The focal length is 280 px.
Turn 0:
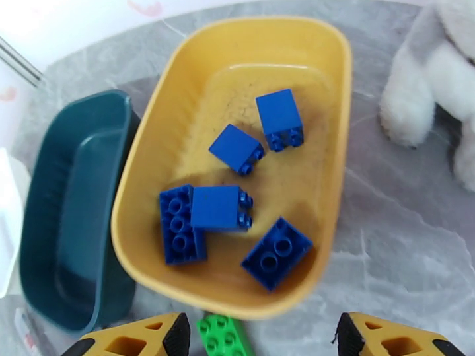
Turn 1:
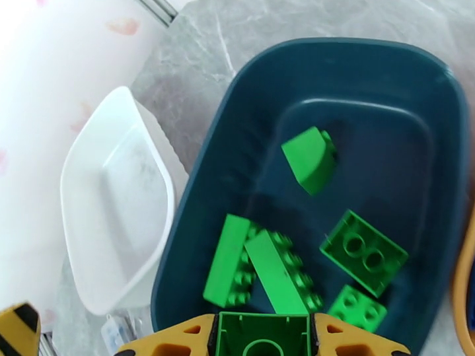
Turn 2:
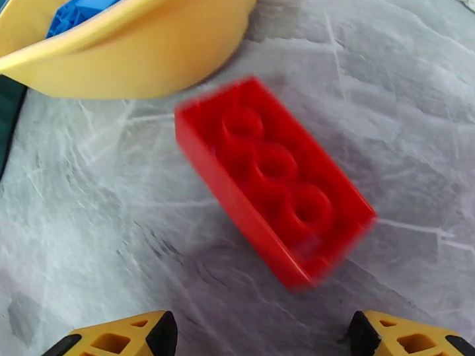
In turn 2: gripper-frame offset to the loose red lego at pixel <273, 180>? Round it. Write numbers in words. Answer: zero centimetres to the right, then five centimetres up, then two centimetres forward
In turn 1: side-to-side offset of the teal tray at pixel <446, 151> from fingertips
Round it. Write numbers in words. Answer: twelve centimetres to the right
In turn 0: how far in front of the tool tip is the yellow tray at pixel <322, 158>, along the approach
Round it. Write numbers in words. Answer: sixteen centimetres
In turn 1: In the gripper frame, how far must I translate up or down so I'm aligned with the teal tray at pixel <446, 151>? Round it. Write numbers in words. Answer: four centimetres up
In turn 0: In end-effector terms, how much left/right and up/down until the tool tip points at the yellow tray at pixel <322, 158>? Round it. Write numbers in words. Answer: five centimetres to the right, then zero centimetres up
